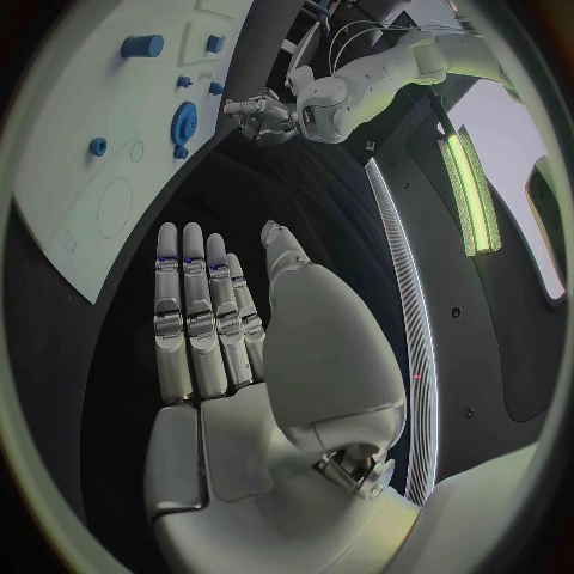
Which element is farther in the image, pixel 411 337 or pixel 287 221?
pixel 411 337

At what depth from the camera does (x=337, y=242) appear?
93.7cm

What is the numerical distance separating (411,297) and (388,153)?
2131 millimetres

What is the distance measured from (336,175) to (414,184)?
1.12m

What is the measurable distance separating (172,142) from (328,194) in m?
1.10

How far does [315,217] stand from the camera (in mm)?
881

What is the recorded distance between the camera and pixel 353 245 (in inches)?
41.03

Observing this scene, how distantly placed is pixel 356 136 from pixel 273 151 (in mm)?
2394

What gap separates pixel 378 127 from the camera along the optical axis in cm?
199.1

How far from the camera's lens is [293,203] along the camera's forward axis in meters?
0.81

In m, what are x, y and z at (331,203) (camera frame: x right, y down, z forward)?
(0.353, -0.480, 1.065)

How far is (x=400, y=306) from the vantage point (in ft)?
4.03

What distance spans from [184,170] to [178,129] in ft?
0.42

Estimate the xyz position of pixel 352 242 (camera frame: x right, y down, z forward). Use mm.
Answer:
(488, -255, 1051)

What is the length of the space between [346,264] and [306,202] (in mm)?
375

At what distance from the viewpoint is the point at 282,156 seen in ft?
3.05

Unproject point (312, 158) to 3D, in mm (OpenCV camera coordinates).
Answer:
(258, -884, 1197)

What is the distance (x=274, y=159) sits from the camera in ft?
2.80

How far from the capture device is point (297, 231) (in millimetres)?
746
